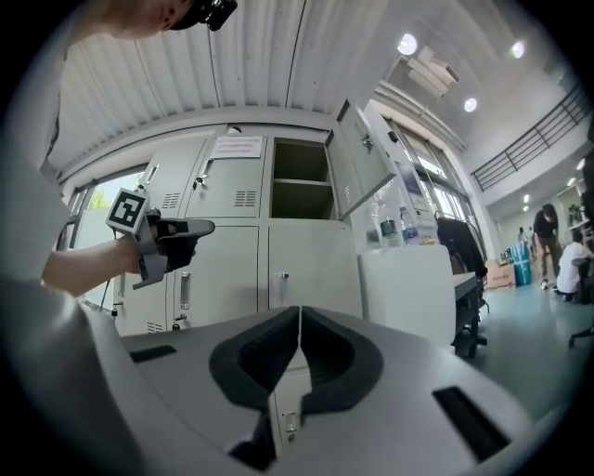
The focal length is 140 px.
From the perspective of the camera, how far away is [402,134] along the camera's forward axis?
2409 millimetres

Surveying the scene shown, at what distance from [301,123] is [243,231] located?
1467mm

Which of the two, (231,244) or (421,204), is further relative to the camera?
(421,204)

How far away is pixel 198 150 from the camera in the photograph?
478 millimetres

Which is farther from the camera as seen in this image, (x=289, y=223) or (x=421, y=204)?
(x=421, y=204)

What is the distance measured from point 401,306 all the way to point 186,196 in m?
0.83

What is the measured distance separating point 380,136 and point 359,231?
197.0 centimetres

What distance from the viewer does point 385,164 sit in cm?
27.5

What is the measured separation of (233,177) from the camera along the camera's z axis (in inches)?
18.39

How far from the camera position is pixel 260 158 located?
0.51m

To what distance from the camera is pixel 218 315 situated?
0.33 m

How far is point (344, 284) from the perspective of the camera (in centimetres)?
41.9

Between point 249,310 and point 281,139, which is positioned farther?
point 281,139

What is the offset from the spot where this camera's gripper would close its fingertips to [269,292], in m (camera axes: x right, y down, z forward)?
(-0.079, 0.097, 0.268)

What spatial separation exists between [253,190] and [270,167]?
0.12m

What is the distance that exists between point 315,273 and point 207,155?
0.63 metres

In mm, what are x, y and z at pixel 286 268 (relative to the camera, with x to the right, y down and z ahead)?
(-41, 86, 402)

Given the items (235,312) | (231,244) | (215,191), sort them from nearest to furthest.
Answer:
(235,312) → (231,244) → (215,191)

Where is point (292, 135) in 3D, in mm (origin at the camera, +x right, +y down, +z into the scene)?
(-79, -1059, 1249)

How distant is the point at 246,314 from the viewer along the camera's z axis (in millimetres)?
348

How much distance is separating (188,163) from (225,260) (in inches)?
17.97

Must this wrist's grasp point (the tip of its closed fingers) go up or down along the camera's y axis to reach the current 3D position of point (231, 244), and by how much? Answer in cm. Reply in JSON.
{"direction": "up", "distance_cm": 3.7}

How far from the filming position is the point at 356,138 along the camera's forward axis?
0.38 m

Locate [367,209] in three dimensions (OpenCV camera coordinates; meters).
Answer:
(0.310, -0.135, 0.611)

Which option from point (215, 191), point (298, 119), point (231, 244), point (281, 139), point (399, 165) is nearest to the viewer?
point (231, 244)

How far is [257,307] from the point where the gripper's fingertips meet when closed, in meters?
0.31

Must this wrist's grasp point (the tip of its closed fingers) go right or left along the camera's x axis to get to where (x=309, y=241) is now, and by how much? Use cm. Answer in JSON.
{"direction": "right", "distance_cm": 3.6}
